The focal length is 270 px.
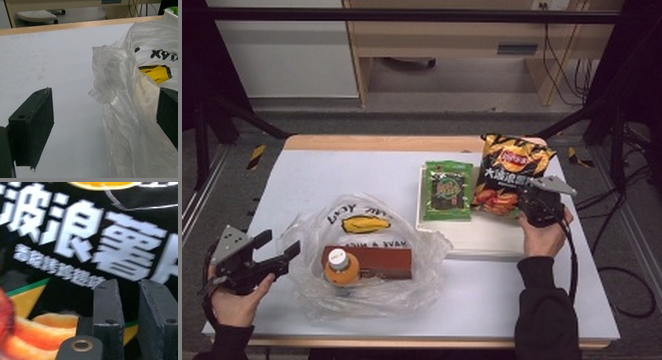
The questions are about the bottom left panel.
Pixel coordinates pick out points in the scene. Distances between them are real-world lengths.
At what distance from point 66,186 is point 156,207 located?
32 mm

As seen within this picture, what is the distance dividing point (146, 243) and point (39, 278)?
0.04m

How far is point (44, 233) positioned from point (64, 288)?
21mm

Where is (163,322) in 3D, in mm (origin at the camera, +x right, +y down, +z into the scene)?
(20, 14, 72)

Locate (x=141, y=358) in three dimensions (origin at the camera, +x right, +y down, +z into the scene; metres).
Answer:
(0.020, 0.033, 0.099)

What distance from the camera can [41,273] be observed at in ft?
0.34

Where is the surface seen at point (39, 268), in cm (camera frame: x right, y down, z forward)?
(-1.9, -0.1, 10.3)

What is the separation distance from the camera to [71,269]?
10.0cm

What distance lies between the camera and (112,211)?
94 mm

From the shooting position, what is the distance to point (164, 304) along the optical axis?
8.0 centimetres

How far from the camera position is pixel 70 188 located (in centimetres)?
9.7

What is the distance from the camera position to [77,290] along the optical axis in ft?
0.33

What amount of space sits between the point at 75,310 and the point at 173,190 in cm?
5.5

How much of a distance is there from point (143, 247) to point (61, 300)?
3.6 cm

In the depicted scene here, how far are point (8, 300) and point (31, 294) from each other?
12 mm

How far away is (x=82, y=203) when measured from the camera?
3.80 inches

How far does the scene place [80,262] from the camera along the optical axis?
0.326 ft

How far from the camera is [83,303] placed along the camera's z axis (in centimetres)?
10.0
